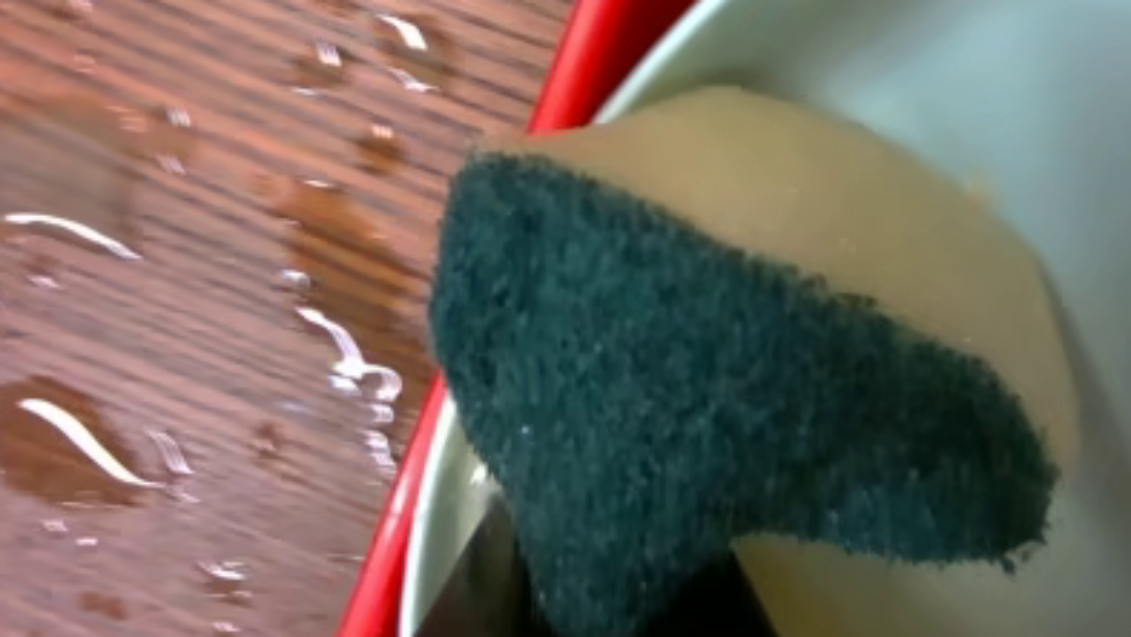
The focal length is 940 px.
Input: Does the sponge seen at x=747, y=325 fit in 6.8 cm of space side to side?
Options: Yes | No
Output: Yes
